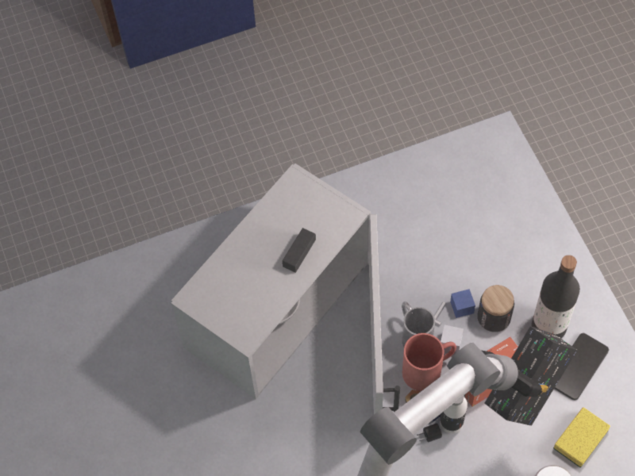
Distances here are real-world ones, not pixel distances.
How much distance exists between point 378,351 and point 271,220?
14.29 inches

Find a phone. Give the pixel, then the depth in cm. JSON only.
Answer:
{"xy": [582, 366], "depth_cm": 279.9}

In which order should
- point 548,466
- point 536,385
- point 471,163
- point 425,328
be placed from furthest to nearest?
point 471,163 > point 425,328 > point 548,466 > point 536,385

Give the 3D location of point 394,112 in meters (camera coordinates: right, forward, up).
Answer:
(0.225, 3.873, 0.366)

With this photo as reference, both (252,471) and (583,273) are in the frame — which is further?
(583,273)

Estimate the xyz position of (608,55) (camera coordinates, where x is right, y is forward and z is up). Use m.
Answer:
(0.863, 3.948, 0.540)

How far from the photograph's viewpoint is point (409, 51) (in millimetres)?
3974

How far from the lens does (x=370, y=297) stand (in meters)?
2.860

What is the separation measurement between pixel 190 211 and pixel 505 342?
1.267 m

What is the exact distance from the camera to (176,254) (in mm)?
2958

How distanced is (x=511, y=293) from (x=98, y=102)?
63.97 inches

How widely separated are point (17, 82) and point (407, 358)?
1.734 metres

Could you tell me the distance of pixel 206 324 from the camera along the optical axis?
2628mm

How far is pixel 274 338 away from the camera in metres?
2.844

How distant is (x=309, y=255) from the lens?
8.846 ft

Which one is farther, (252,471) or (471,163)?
(471,163)

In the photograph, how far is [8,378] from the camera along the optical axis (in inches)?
111.27

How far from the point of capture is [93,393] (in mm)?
2806
